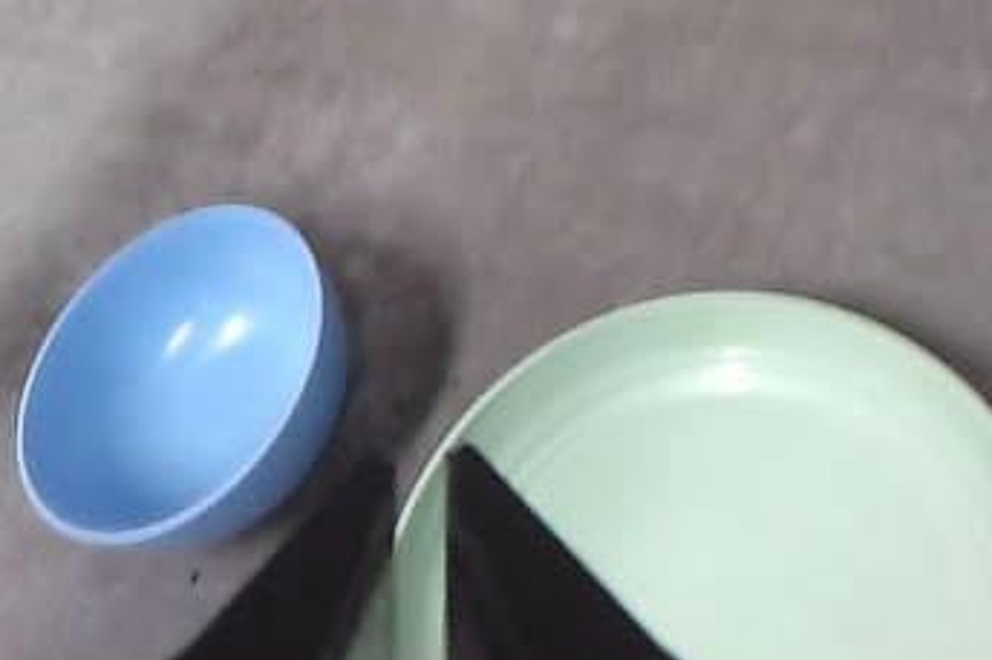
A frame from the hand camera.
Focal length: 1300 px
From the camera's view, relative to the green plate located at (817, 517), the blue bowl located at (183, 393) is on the left.
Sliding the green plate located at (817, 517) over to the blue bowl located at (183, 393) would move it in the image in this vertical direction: up.
